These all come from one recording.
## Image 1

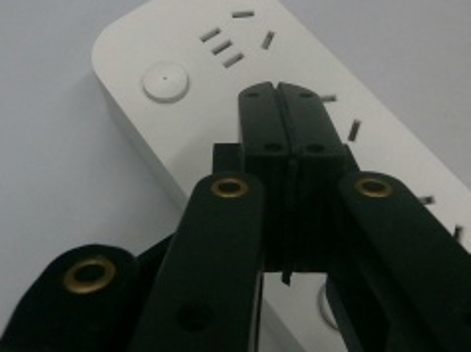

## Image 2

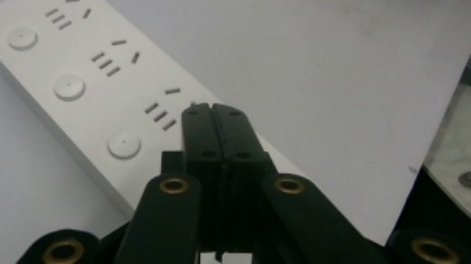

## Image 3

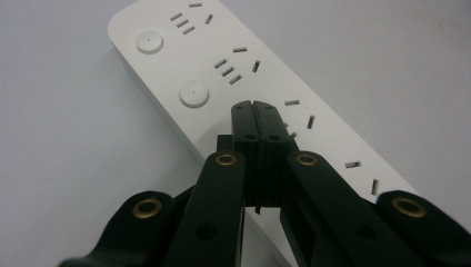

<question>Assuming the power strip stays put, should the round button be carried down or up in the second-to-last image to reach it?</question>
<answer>Up.</answer>
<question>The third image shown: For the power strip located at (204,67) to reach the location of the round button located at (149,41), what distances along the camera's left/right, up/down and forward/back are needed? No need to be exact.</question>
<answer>Left 3 cm / up 1 cm / forward 0 cm.</answer>
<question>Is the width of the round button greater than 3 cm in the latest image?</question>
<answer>No.</answer>
